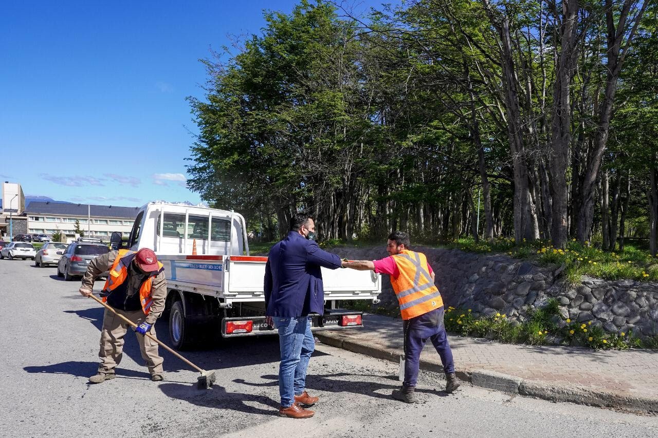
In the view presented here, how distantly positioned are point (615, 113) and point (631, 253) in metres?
5.64

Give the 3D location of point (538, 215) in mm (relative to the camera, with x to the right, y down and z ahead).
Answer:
(6965, -119, 16141)

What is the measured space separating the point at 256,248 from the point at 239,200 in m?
3.94

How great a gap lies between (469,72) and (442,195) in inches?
177

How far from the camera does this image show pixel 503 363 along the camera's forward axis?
6.32 metres

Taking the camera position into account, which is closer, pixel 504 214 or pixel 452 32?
pixel 452 32

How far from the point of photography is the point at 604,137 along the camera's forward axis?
10.1 metres

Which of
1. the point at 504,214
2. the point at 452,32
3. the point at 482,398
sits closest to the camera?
the point at 482,398

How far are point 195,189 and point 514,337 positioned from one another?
24.0m

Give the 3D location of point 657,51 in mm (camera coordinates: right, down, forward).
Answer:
(8193, -4196, 12148)

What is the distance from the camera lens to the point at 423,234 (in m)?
14.1

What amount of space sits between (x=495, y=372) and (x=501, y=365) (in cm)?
40

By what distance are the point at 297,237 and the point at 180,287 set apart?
3.45 metres

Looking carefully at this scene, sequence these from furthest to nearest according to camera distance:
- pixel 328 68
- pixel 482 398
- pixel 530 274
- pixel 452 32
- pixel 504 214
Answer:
pixel 504 214 > pixel 328 68 > pixel 452 32 > pixel 530 274 > pixel 482 398

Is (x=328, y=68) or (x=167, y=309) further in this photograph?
(x=328, y=68)

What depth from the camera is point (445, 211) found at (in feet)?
78.1

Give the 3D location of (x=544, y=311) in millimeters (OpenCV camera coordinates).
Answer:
(3510, 1515, 7922)

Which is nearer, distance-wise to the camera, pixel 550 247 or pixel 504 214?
pixel 550 247

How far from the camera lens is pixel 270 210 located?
101 feet

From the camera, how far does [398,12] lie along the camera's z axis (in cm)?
1255

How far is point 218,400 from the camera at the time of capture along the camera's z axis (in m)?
5.14

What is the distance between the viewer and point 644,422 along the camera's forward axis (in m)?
4.67

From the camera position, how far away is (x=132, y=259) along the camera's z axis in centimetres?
593
